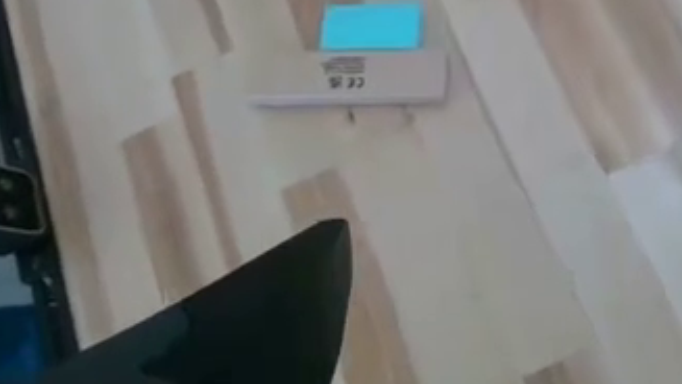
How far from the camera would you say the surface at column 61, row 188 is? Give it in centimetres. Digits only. 47.1
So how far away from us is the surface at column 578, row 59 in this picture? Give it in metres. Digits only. 0.380
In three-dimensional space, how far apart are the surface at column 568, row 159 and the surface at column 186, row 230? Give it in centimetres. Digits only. 23.2
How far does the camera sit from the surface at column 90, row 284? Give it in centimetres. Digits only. 44.8
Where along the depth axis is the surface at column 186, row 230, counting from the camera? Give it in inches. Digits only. 17.2
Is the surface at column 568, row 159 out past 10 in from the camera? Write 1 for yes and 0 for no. 1
